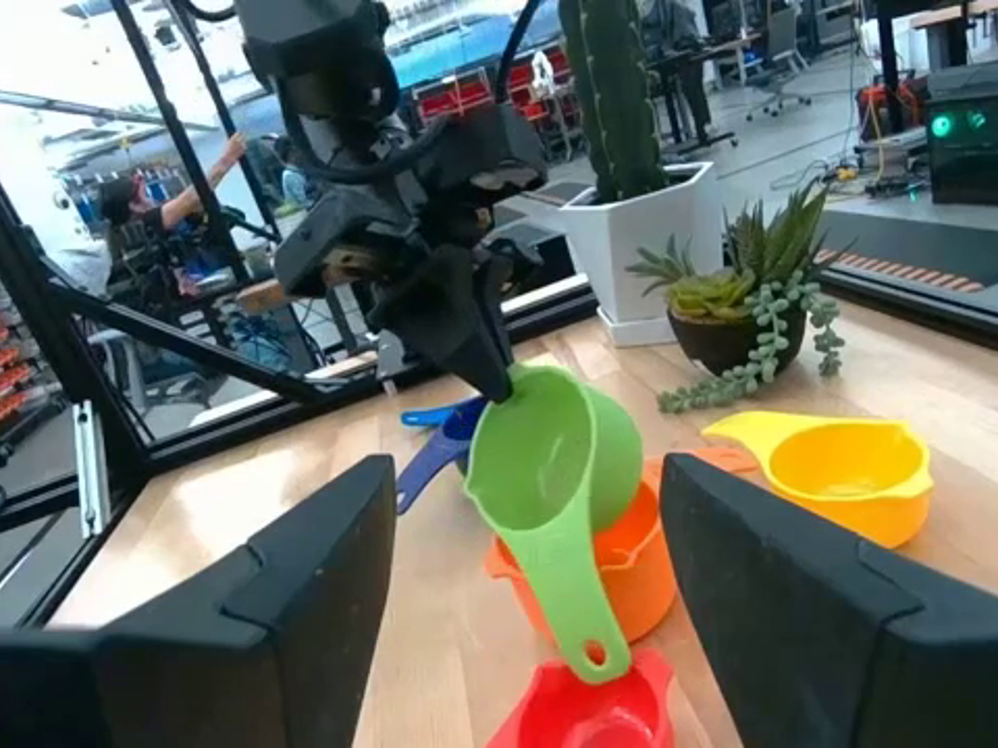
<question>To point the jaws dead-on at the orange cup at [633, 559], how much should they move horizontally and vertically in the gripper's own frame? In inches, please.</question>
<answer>2.3 right, then 5.0 down</answer>
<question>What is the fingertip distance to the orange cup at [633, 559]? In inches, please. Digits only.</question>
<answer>8.2</answer>
